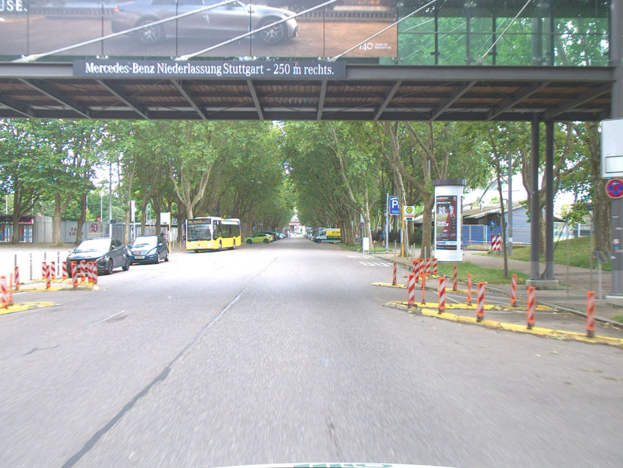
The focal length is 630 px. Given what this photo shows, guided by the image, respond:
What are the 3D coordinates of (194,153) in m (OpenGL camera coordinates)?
(-11.15, 7.28, -59.73)

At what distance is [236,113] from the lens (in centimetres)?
1893

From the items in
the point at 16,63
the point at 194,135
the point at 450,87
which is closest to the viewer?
the point at 16,63

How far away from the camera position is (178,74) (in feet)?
45.2

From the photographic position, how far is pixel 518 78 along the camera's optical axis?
13932 mm

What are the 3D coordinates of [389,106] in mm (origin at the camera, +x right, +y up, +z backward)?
(2199, 3422, -17757)

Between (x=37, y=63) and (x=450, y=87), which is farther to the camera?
(x=450, y=87)

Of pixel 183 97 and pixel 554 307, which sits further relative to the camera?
pixel 183 97

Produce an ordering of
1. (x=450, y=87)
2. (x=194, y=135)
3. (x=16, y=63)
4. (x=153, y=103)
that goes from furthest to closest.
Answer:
(x=194, y=135)
(x=153, y=103)
(x=450, y=87)
(x=16, y=63)

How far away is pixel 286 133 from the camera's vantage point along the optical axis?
73562 millimetres

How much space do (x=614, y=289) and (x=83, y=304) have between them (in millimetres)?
14401

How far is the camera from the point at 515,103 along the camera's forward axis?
1656cm

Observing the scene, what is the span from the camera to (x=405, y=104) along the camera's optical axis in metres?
17.7

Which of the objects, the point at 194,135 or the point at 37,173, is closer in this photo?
the point at 37,173

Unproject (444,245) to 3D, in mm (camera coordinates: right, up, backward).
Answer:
(6554, -542, -30944)

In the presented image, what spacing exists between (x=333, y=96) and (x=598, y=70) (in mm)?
6332

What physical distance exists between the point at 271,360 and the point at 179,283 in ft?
41.4

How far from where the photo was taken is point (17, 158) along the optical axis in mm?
59788

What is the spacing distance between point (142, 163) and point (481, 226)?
38.3 m

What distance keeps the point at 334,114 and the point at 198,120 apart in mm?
4097

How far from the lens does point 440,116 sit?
18.8m

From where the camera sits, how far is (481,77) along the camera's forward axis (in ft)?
46.1

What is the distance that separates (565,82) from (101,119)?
42.5 feet
